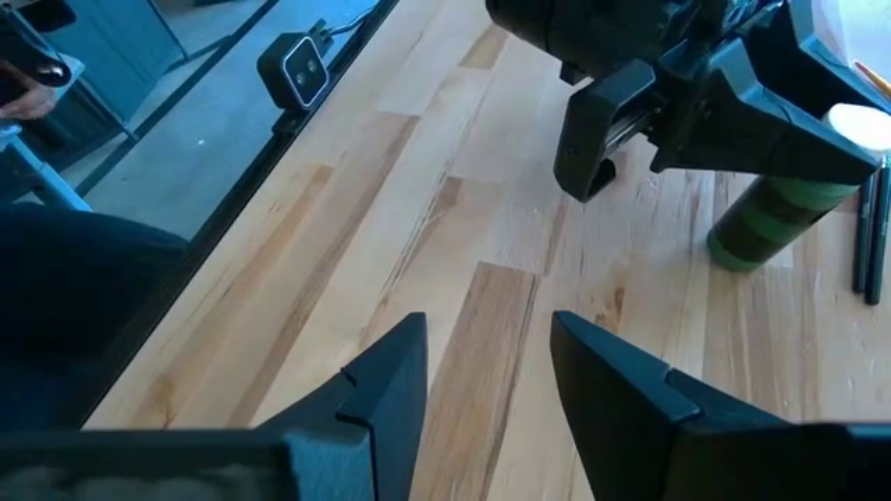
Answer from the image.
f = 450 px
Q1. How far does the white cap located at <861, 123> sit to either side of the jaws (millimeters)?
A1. 149 millimeters right

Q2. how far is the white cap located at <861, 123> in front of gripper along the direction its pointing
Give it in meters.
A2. 0.086 meters

